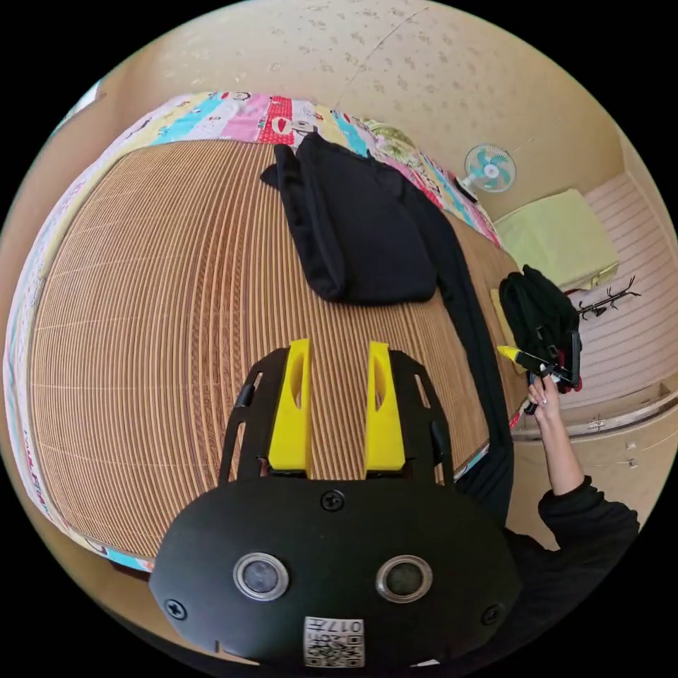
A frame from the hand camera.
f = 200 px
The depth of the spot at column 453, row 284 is four hundred thirty-eight millimetres.
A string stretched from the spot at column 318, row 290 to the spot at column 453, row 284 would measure three hundred fifty-seven millimetres.
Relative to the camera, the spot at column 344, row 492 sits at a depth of forty-eight millimetres.
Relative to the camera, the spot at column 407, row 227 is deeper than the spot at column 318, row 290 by one hundred thirty-three millimetres.
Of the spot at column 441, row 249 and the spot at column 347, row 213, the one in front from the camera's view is the spot at column 347, row 213.
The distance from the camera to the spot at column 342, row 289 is two hundred seventy-seven millimetres.
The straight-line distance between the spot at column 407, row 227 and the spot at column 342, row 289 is two hundred eighty-four millimetres.
